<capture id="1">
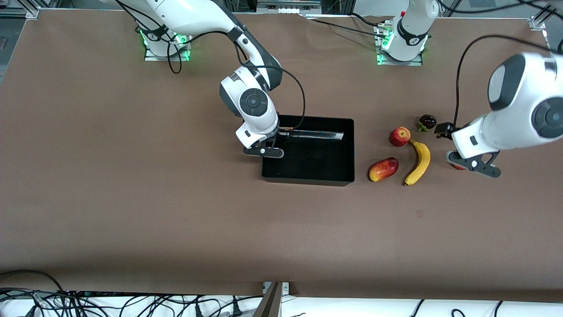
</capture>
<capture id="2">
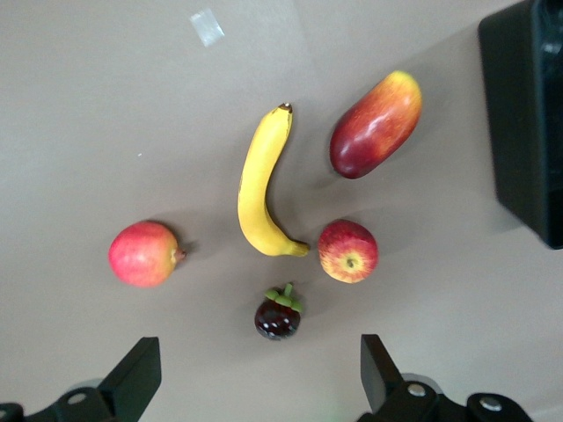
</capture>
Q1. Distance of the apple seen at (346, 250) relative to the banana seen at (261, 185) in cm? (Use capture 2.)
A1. 12.3 centimetres

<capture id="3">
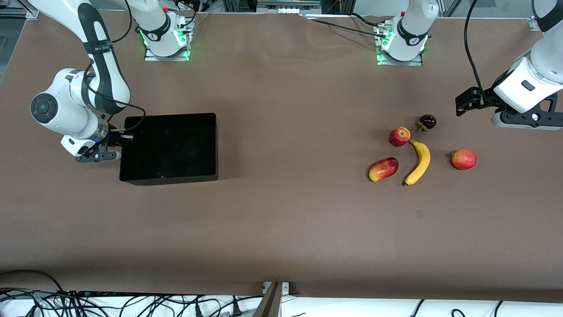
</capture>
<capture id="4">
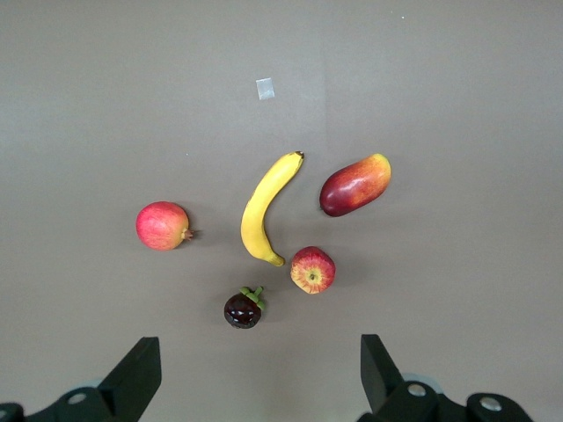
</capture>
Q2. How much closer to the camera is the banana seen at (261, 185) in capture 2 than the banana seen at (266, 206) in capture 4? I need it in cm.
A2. 15.1 centimetres

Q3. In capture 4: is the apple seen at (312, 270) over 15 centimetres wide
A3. Nope

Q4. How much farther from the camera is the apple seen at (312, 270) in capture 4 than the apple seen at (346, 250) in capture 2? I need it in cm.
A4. 13.0 centimetres

